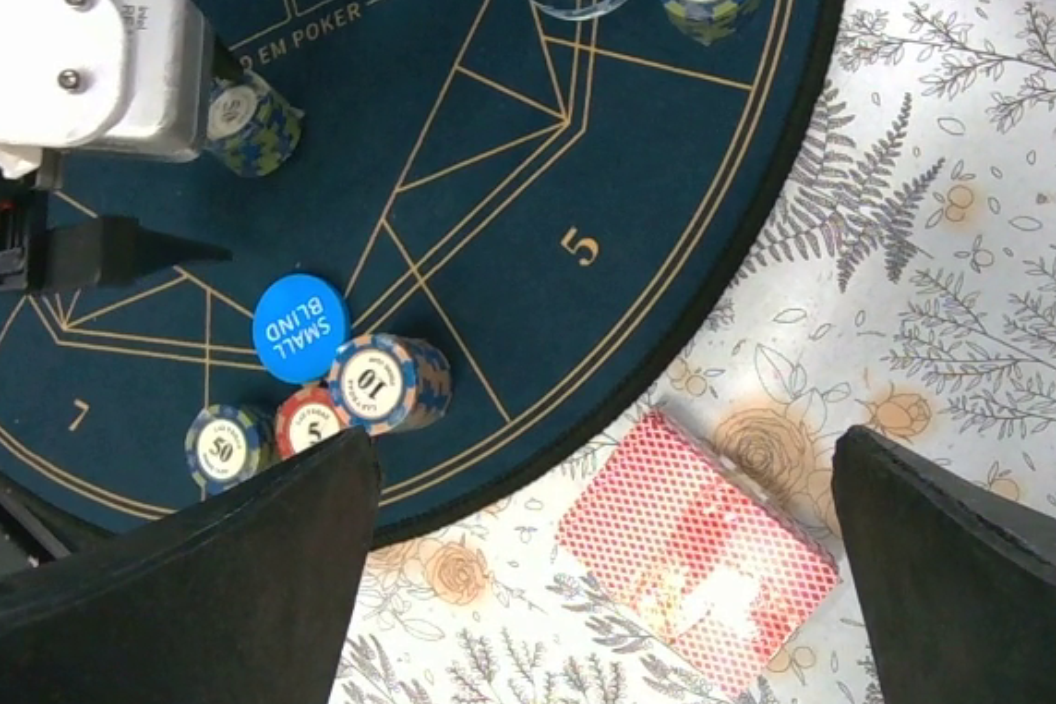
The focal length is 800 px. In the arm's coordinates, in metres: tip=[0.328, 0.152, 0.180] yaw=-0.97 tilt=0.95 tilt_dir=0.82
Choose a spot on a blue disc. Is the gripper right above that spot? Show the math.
Blue disc: at (298, 318)
Where the gripper would land: (736, 411)
Gap right in the picture: about -0.197 m
Gap up in the picture: about 0.042 m
Picture right, in the arm's axes = (cos(yaw), sin(yaw)) = (cos(-0.97), sin(-0.97)) = (0.565, -0.825)
Picture up, in the arm's axes = (-sin(yaw), cos(yaw)) = (0.825, 0.565)
Move = gap right * picture right + gap up * picture up = -0.197 * (0.565, -0.825) + 0.042 * (0.825, 0.565) = (-0.077, 0.186) m
Target = tip + move = (0.328, 0.152) + (-0.077, 0.186) = (0.251, 0.338) m
Distance to move = sqrt((-0.077)^2 + 0.186^2) = 0.201 m
Lined up (within 0.02 m)? 0.201 >= 0.02, so no
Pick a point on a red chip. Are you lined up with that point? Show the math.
Red chip: at (309, 405)
Where the gripper would land: (736, 411)
Gap right in the picture: about -0.183 m
Gap up in the picture: about 0.002 m
Picture right, in the arm's axes = (cos(yaw), sin(yaw)) = (cos(-0.97), sin(-0.97)) = (0.565, -0.825)
Picture up, in the arm's axes = (-sin(yaw), cos(yaw)) = (0.825, 0.565)
Move = gap right * picture right + gap up * picture up = -0.183 * (0.565, -0.825) + 0.002 * (0.825, 0.565) = (-0.102, 0.152) m
Target = tip + move = (0.328, 0.152) + (-0.102, 0.152) = (0.226, 0.304) m
Distance to move = sqrt((-0.102)^2 + 0.152^2) = 0.183 m
Lined up (within 0.02 m)? 0.183 >= 0.02, so no
